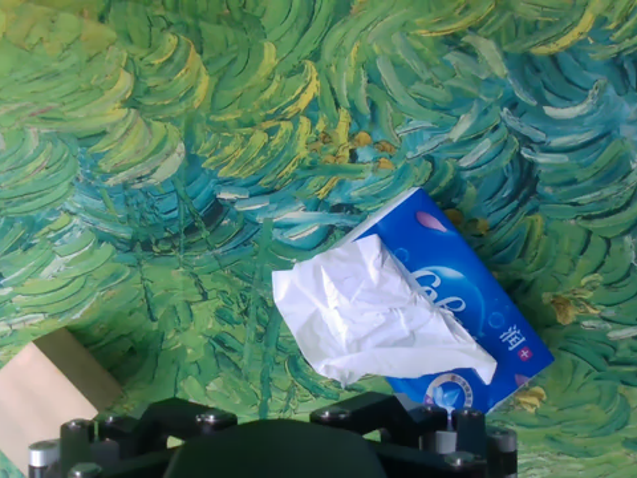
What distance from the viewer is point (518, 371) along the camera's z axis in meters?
0.381

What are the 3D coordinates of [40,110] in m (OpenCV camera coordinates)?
(-0.190, -0.087, 0.400)

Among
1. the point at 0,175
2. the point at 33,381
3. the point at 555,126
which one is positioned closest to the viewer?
the point at 33,381

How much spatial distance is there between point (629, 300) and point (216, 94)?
32.0cm

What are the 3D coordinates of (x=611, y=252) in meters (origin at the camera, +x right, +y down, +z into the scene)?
(0.203, 0.010, 0.432)

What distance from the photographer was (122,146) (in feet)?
1.330

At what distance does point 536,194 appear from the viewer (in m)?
0.428

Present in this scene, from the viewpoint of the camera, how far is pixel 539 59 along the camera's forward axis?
42.8 centimetres

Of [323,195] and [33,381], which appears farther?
[323,195]

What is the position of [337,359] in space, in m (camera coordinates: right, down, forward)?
(0.012, 0.073, 0.367)

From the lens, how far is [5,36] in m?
0.399

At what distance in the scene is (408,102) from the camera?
419mm

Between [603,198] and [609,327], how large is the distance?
90 millimetres

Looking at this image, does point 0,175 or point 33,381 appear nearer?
point 33,381

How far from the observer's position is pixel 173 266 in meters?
0.408

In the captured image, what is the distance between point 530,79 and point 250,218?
8.56 inches

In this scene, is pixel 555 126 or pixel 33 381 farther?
pixel 555 126

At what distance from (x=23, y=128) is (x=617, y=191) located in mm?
413

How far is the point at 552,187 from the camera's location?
42.9cm

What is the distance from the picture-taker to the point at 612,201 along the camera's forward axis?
43.2 centimetres

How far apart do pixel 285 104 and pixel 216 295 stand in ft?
0.462

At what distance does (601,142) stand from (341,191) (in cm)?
18.4

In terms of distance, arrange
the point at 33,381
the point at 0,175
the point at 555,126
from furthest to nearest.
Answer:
the point at 555,126 > the point at 0,175 > the point at 33,381
